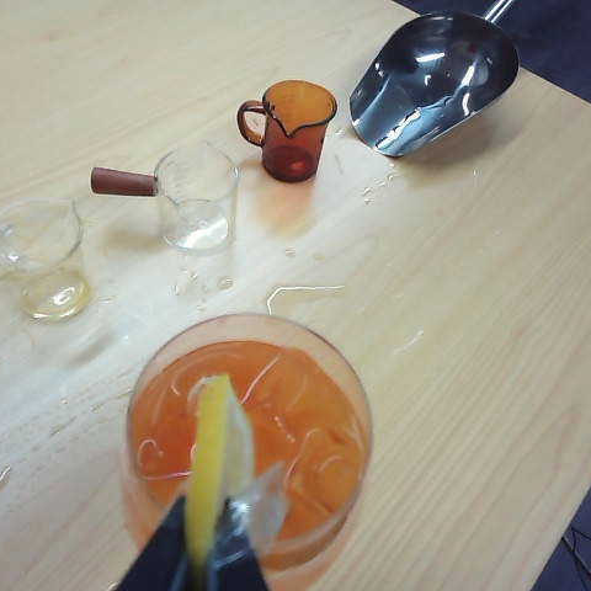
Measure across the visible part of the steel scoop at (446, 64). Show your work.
Real size: about 16.9 cm
Endpoints: (353, 122), (501, 31)
Size in pixels = sqrt((501 - 353)^2 + (122 - 31)^2) = 174 px
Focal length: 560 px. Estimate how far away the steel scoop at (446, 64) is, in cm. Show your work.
Depth = focal length * real size / size in pixels = 560 * 16.9 / 174 = 54.4 cm
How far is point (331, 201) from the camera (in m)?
0.469
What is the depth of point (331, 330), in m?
0.396
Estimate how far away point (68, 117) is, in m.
0.504
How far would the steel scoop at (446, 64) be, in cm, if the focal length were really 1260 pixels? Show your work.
Depth = focal length * real size / size in pixels = 1260 * 16.9 / 174 = 122.4 cm
